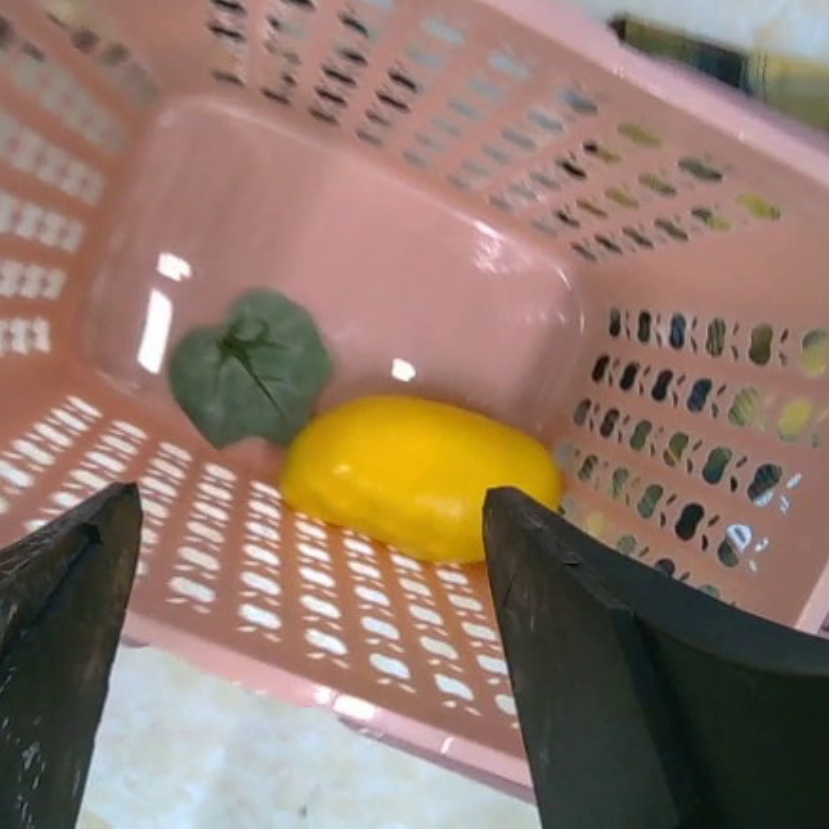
**How far to the side of the end effector does the pink basket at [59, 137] lie in millimetres? A rough figure will do.**
Close to 92 millimetres left.

**left or right to line up w/ the yellow fruit at [397, 469]?**
From what I can see, right.

**Is the gripper going to be short of the pink basket even after moving 270 millimetres in the direction it points?**
no

